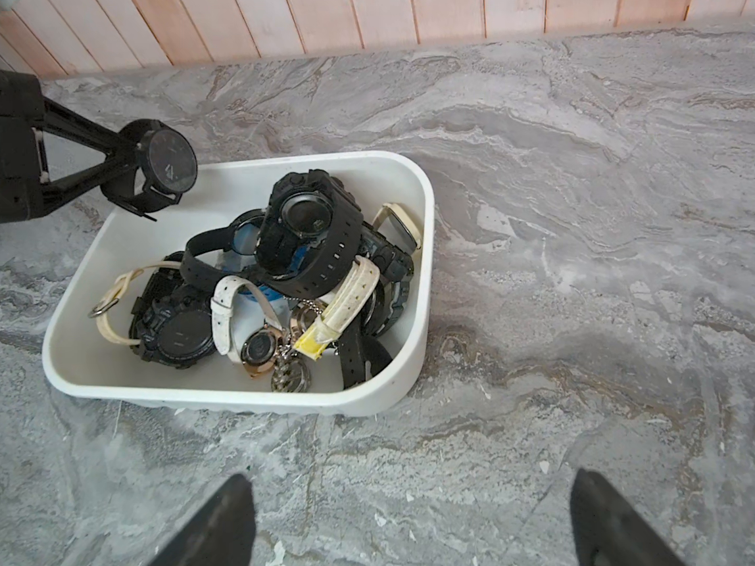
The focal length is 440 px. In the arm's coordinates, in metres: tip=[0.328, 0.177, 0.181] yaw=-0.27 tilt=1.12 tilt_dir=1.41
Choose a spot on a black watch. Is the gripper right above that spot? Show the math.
Black watch: pixel (168, 167)
Going straight down, the gripper lands at: (489, 563)
Gap right in the picture ≈ -0.170 m
Gap up in the picture ≈ 0.181 m
Picture right, in the arm's axes = (cos(yaw), sin(yaw)) = (cos(-0.27), sin(-0.27)) = (0.964, -0.267)
Picture up, in the arm's axes = (-sin(yaw), cos(yaw)) = (0.267, 0.964)
Move = gap right · picture right + gap up · picture up = -0.170 · (0.964, -0.267) + 0.181 · (0.267, 0.964) = (-0.116, 0.220) m
Goal = tip + move = (0.328, 0.177) + (-0.116, 0.220) = (0.212, 0.397) m
Length of the move = √((-0.116)² + 0.220²) = 0.249 m
Lined up (within 0.02 m)? 0.249 ≥ 0.02, so no
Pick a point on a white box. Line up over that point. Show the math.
White box: pixel (222, 395)
Going straight down, the gripper lands at: (489, 563)
Gap right in the picture ≈ -0.128 m
Gap up in the picture ≈ 0.064 m
Picture right, in the arm's axes = (cos(yaw), sin(yaw)) = (cos(-0.27), sin(-0.27)) = (0.964, -0.267)
Picture up, in the arm's axes = (-sin(yaw), cos(yaw)) = (0.267, 0.964)
Move = gap right · picture right + gap up · picture up = -0.128 · (0.964, -0.267) + 0.064 · (0.267, 0.964) = (-0.106, 0.096) m
Goal = tip + move = (0.328, 0.177) + (-0.106, 0.096) = (0.222, 0.273) m
Length of the move = √((-0.106)² + 0.096²) = 0.143 m
Lined up before moving (within 0.02 m)? 0.143 ≥ 0.02, so no
